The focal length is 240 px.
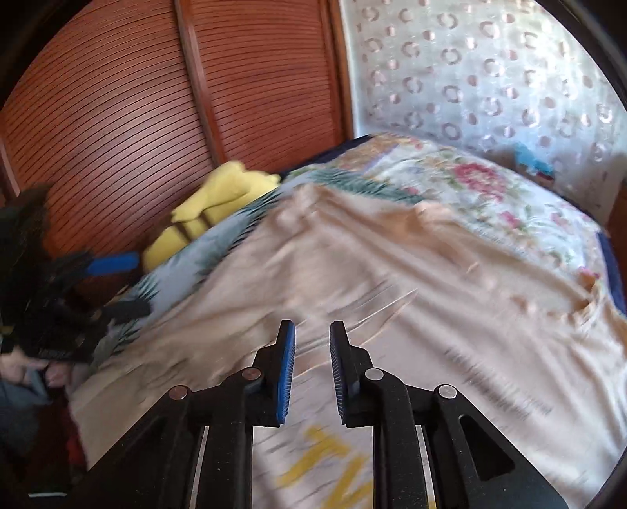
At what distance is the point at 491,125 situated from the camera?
1.132 metres

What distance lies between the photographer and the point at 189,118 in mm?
605

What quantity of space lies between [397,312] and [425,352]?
0.036 metres

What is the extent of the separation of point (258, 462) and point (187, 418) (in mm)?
81

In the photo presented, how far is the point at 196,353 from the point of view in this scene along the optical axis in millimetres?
153

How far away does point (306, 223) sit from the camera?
0.237 metres

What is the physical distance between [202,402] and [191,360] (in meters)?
0.103

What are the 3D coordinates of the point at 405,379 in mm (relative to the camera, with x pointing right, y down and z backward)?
(56, 69, -127)

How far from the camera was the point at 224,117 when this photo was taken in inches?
26.25

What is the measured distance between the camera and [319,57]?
2.599 feet

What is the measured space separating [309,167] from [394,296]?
2.487ft

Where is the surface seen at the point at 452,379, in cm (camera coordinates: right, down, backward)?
(8.6, 7.0, -12.0)

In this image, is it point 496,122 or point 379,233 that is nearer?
point 379,233

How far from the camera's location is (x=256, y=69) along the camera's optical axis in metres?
0.641

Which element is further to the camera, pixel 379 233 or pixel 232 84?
pixel 232 84

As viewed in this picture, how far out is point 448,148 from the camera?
40.62 inches

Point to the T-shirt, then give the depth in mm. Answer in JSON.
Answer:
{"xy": [352, 254], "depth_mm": 202}

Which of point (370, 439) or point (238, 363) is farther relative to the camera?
point (238, 363)
